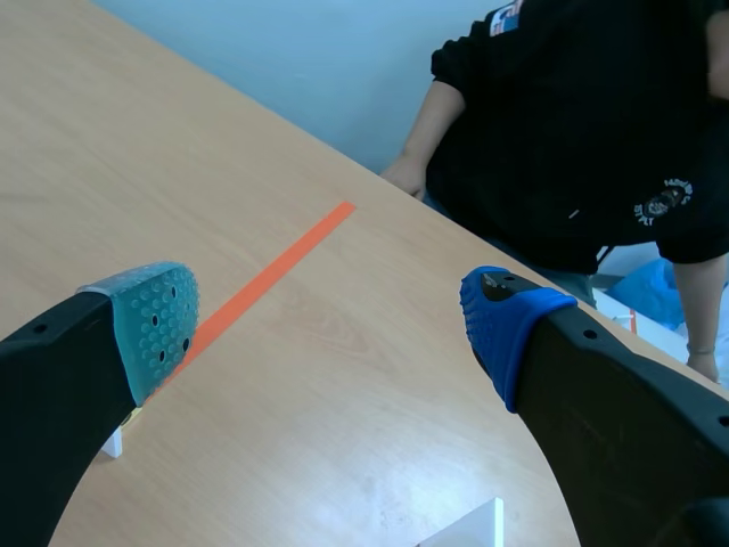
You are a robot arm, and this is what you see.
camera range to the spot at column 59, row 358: 8.4cm.
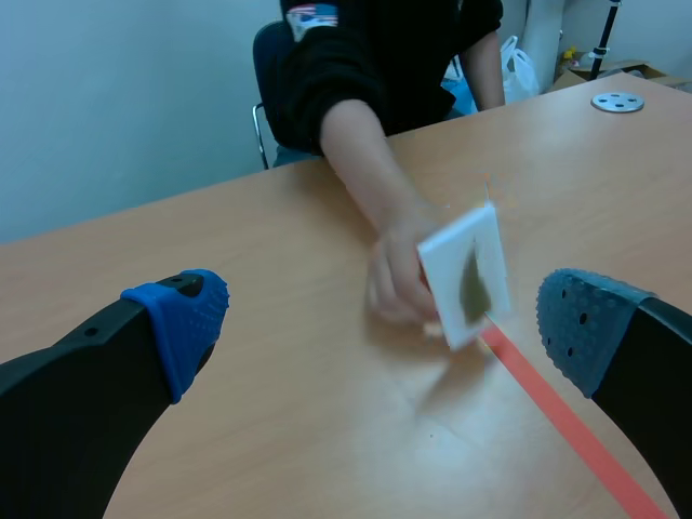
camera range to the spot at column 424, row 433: 31.1cm.
